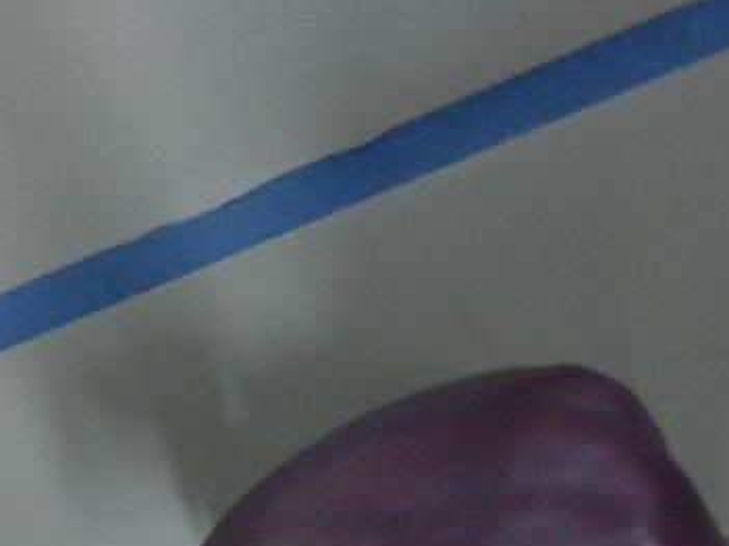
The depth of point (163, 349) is 178 mm.
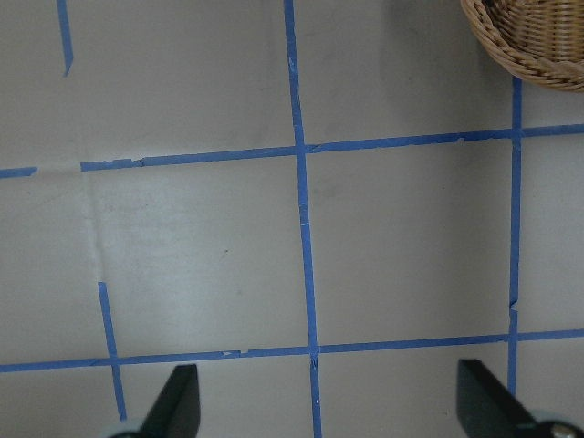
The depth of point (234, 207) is 485 mm.
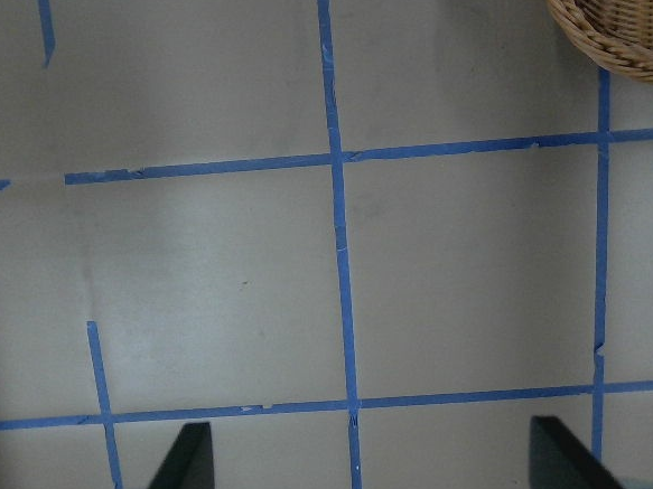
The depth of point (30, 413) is 523 mm.
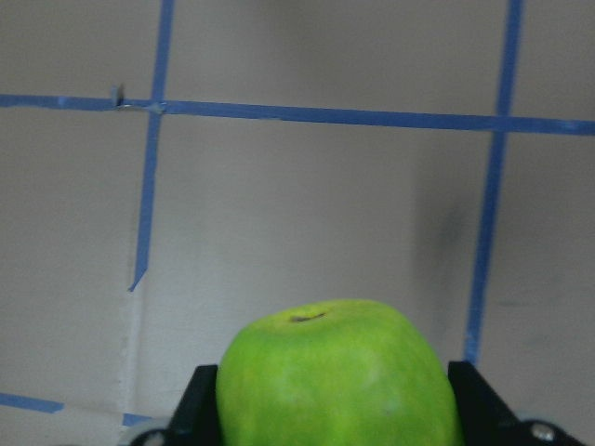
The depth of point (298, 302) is 308 mm.
